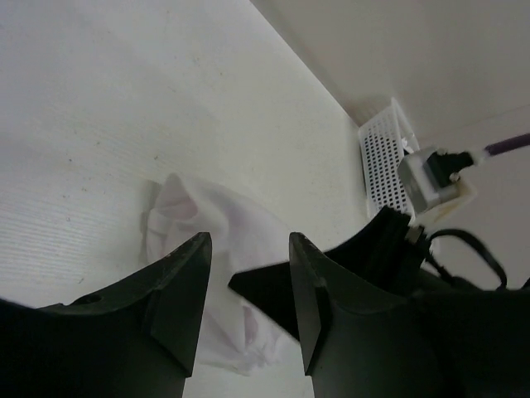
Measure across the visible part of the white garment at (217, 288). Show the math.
Actual span ≈ 18.1 cm
Edges: (217, 184), (218, 364)
Apparent span = √((218 − 217)² + (364 − 184)²) = 180 px
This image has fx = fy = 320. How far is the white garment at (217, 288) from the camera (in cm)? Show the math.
Distance from the camera = focal length × actual span ÷ apparent span = 320 × 18.1 ÷ 180 = 32.2 cm
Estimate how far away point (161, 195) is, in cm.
30.0
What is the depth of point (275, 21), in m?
0.587
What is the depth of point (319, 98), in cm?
66.5
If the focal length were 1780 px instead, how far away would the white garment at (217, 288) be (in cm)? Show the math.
Distance from the camera = focal length × actual span ÷ apparent span = 1780 × 18.1 ÷ 180 = 179.0 cm
